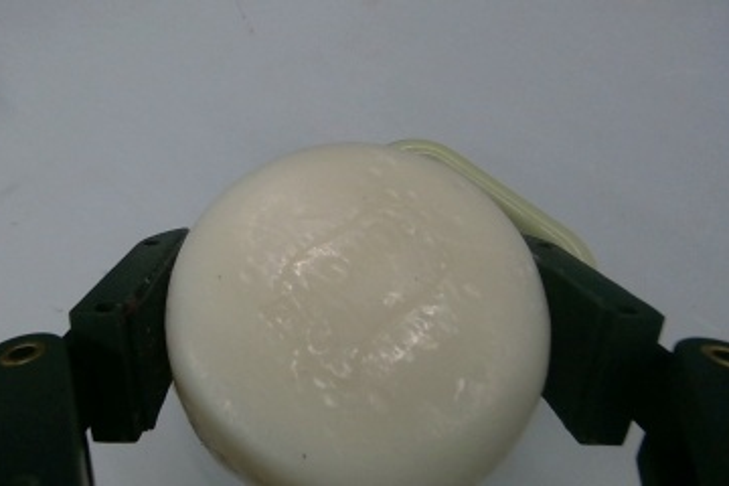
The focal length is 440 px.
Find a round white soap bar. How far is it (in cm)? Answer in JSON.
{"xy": [357, 325], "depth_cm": 6.8}
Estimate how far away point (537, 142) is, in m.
0.20
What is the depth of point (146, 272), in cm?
7.9
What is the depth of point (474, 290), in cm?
7.0
